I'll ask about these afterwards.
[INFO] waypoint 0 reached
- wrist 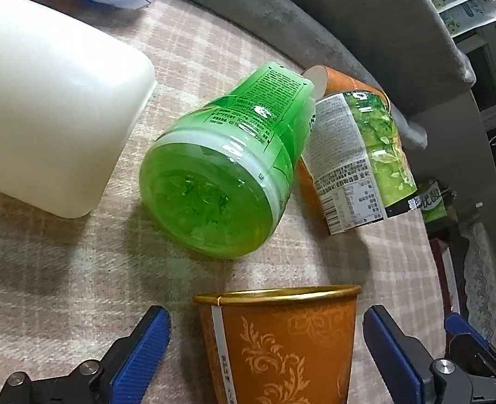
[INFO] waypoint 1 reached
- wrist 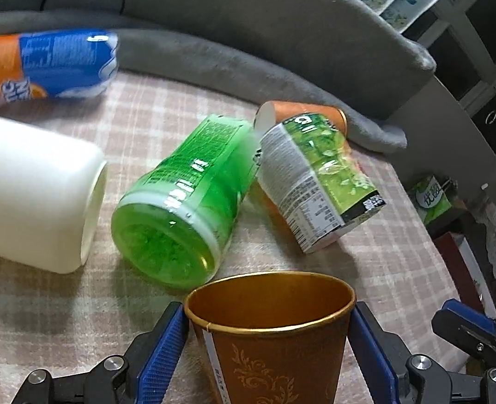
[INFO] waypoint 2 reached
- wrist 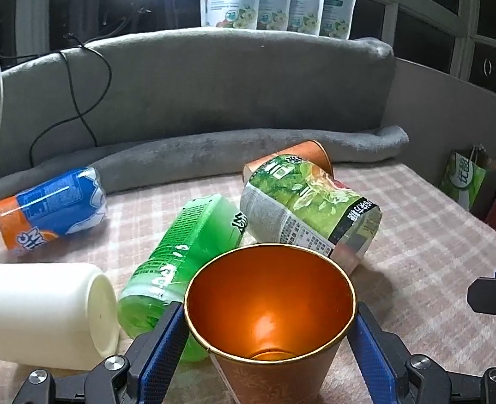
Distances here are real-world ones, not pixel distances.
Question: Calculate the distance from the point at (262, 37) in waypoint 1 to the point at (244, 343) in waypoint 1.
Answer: I'd say 37.0 cm.

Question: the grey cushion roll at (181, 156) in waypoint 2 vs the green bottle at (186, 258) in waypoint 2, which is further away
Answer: The grey cushion roll is deeper.

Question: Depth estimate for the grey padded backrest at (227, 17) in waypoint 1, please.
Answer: The camera is 30.6 cm from the grey padded backrest at (227, 17) in waypoint 1.

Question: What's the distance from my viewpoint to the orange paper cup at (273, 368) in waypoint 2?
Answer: I'd say 8.2 cm.

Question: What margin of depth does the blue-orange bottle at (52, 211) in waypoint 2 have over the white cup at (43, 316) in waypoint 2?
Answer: Depth difference is 11.6 cm.

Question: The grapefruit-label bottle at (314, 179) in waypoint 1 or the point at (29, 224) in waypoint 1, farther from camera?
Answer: The grapefruit-label bottle at (314, 179) in waypoint 1 is further away.

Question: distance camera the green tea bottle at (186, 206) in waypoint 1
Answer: 13.0 cm from the camera.

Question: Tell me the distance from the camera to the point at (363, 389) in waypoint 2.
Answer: Its depth is about 14.5 cm.

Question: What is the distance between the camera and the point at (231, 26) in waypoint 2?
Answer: I'd say 43.1 cm.

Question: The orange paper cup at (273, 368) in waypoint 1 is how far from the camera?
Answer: The depth is 8.1 cm.

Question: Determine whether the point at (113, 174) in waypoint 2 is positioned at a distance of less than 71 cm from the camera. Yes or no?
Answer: Yes.

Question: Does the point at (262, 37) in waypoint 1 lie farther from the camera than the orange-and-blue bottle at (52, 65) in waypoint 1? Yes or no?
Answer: Yes.

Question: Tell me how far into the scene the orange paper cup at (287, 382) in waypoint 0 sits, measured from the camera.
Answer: 8.3 cm from the camera.

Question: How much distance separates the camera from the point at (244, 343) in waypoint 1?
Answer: Somewhere near 8.1 cm.

